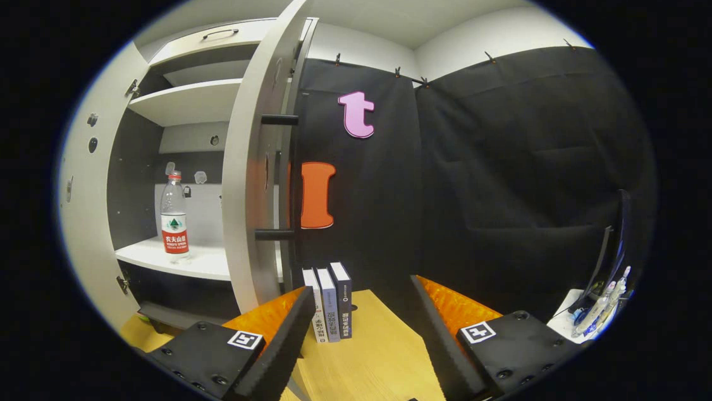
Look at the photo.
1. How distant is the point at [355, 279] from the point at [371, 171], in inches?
23.0 inches
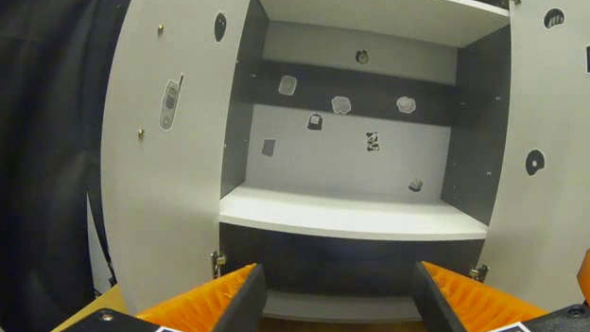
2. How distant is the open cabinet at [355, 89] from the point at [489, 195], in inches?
16.4 inches
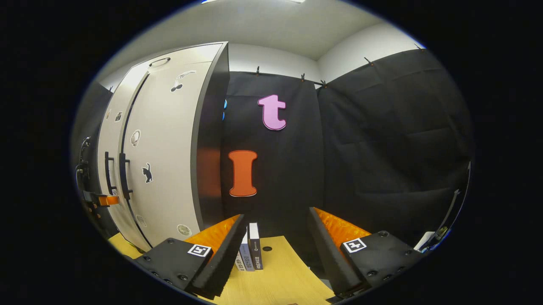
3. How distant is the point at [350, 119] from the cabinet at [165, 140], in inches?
38.3 inches
